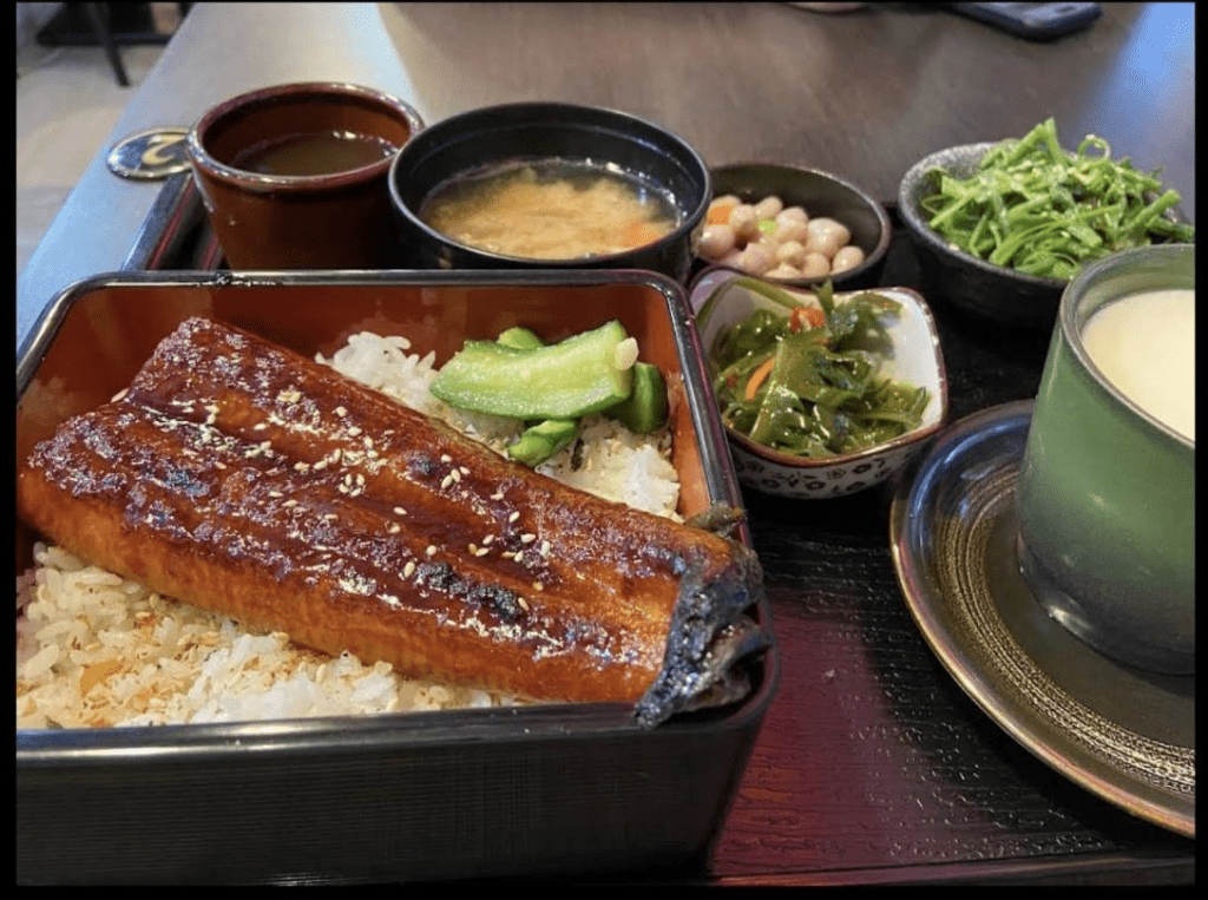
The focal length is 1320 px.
Estimate the camera's range to the grilled eel fillet. Round it.
Answer: Approximately 32 centimeters.
Please work out how wide the black lacquered bento box is. Round it.
Answer: I'd estimate 18 centimeters.
Compute the real length of the green ceramic cup seen at column 1110, row 487. Round it.
Answer: I'd guess 10 centimeters.
How long is the black soup bowl seen at column 549, row 144? Round it.
Answer: That's around 11 centimeters.
how long is the grilled eel fillet
Round it.
Answer: It's about 18 centimeters long.
